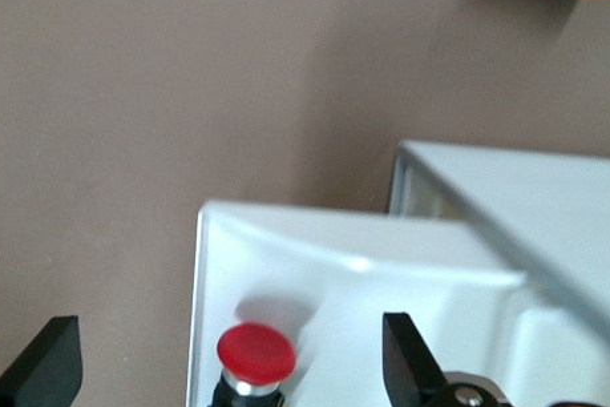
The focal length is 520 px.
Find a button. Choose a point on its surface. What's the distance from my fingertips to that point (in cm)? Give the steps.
Where the fingertips would meet: at (231, 323), depth ≈ 16.4 cm
Button: at (255, 369), depth ≈ 24.9 cm
Forward = object depth - fingertip depth = 24.9 - 16.4 = 8.5 cm
Right of the fingertips ≈ 0.6 cm
Down from the fingertips ≈ 5.3 cm
Total distance = √(forward² + right² + down²) = √(8.5² + 0.6² + 5.3²) = 10.0 cm
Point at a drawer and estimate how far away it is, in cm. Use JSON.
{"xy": [340, 261], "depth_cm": 22.2}
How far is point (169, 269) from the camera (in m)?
0.424
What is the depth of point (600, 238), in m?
0.227
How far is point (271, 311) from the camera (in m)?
0.261
